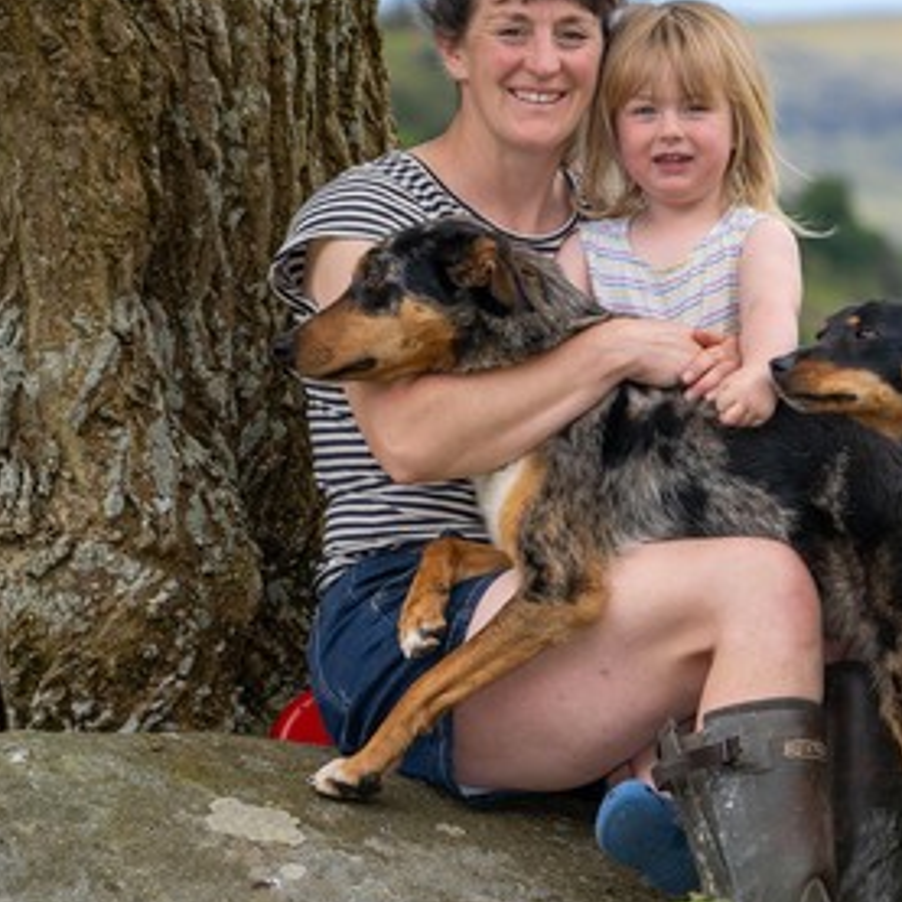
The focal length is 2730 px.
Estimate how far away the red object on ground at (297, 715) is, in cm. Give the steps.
Opposite edges: (269, 736), (330, 736)
True size ≈ 17.4 cm
Apparent size = 330 - 269 = 61 px
Distance = focal length · true size / apparent size = 2730 · 17.4 / 61 = 778.7 cm
